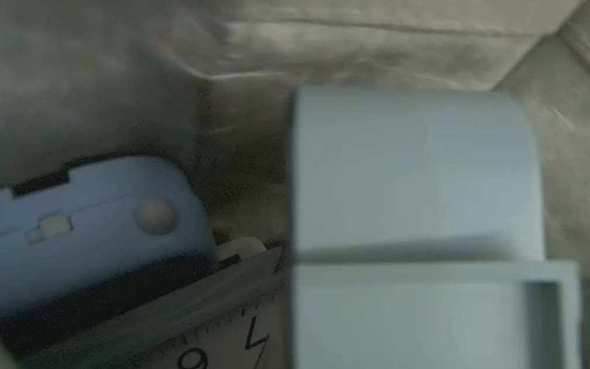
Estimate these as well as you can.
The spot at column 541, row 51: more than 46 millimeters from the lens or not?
Yes

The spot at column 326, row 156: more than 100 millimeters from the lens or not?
No

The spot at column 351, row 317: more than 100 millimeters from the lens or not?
No

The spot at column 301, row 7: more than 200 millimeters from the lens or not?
No

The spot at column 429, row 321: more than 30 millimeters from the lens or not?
Yes

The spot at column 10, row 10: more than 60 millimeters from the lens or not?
Yes

